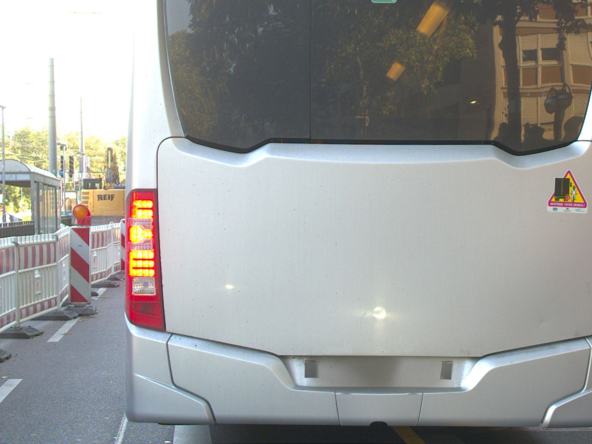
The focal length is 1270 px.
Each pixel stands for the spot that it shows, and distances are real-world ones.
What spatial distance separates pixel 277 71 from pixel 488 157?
1.09 metres

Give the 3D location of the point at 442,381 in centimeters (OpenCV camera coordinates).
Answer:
(71, 77, 613)

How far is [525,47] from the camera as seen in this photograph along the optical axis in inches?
238

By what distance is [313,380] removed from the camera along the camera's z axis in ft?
20.1

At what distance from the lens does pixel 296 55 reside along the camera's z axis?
6.03m

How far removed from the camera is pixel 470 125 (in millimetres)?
6033

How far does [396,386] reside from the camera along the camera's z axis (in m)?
6.06

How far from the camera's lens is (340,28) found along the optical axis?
6044mm

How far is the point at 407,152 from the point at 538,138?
632mm

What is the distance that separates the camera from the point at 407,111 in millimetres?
6090

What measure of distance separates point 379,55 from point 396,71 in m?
0.11

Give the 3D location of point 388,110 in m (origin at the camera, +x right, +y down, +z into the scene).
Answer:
(0.44, -0.53, 6.05)

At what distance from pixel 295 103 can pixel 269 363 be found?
1248mm

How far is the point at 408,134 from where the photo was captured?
6102 mm

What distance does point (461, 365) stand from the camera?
20.0ft

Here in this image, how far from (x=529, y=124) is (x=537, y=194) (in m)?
0.34

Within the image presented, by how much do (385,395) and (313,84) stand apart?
4.97 feet

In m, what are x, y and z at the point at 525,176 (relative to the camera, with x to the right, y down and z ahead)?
(1.10, -0.22, 6.05)
